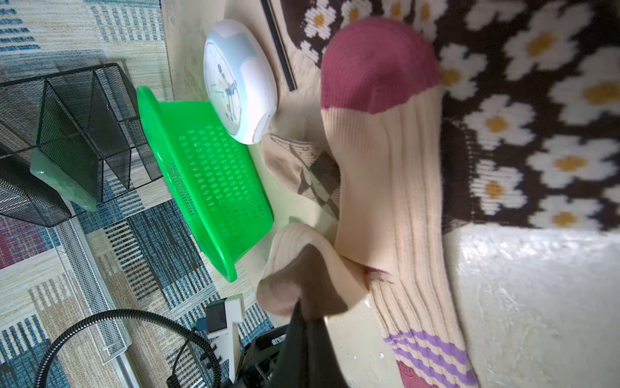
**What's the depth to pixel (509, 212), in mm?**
97 millimetres from the camera.

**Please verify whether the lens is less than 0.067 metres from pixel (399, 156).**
no

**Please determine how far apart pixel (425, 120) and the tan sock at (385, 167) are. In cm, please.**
Estimated: 3.4 centimetres.

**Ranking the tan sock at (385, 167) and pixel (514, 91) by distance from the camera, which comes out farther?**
The tan sock at (385, 167), by depth.

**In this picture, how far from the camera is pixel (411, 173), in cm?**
I'd estimate 11.7 centimetres.

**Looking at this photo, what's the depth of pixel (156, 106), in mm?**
233 millimetres.

